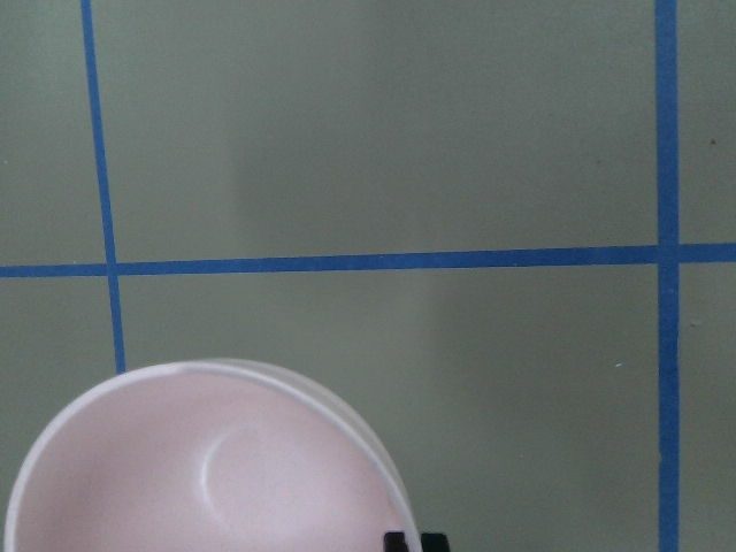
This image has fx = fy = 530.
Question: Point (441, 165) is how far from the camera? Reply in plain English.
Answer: It's 32.5 centimetres away.

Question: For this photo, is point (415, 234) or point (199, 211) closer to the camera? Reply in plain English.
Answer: Point (415, 234), by the look of it.

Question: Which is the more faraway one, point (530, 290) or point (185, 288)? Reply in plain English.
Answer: Point (185, 288) sits farther back.

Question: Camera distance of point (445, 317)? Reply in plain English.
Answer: 33.2 centimetres from the camera.

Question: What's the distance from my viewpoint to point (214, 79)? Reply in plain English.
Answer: 37.5 centimetres from the camera.

